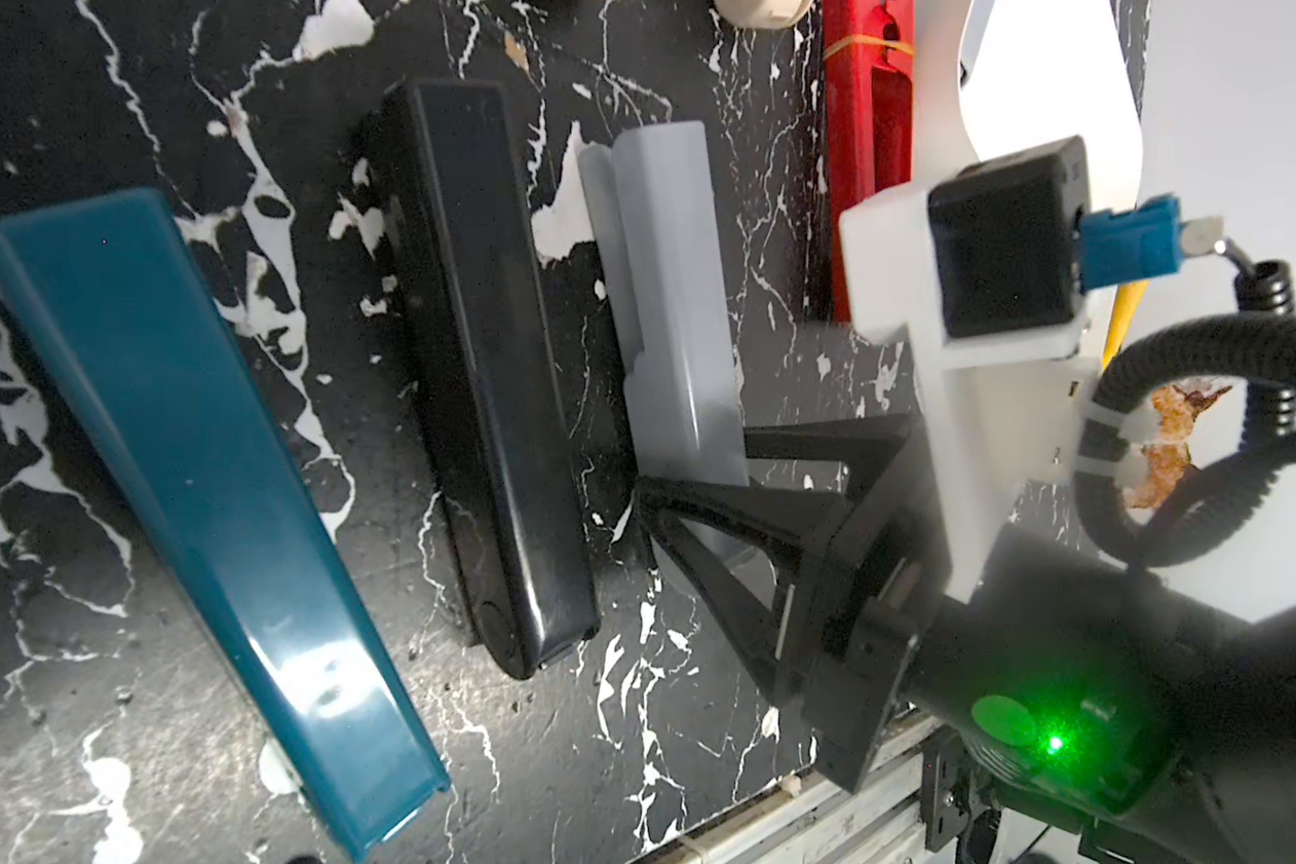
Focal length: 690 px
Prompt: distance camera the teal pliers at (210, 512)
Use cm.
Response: 12.5cm.

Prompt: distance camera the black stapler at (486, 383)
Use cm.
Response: 16.2cm.

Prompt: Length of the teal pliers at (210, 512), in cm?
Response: 12.9cm.

